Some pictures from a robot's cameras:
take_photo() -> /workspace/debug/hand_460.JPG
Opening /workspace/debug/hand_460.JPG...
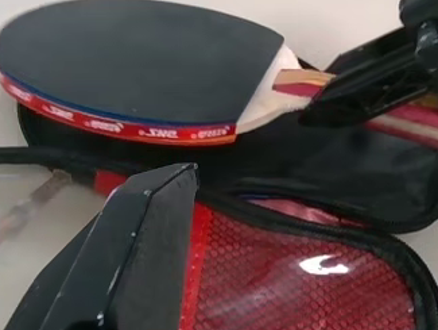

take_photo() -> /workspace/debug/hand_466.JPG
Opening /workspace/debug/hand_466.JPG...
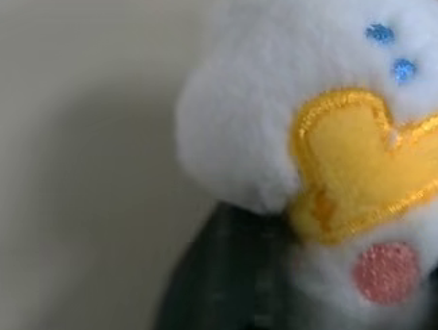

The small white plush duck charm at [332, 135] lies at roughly 6.6 cm from the camera.
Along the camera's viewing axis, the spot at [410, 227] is 6.5 cm out.
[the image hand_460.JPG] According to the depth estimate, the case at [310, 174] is 28.8 cm from the camera.
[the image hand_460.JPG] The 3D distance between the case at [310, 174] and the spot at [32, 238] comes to 14.2 cm.
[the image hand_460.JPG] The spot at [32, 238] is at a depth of 27.1 cm.
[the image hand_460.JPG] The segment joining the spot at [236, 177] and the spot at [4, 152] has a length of 12.4 cm.
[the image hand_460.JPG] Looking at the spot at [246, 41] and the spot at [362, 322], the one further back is the spot at [246, 41].
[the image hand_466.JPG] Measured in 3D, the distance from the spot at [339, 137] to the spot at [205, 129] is 1.9 cm.
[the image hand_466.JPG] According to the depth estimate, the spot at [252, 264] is 6.7 cm from the camera.
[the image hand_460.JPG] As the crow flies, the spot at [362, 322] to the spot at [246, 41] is 18.0 cm.
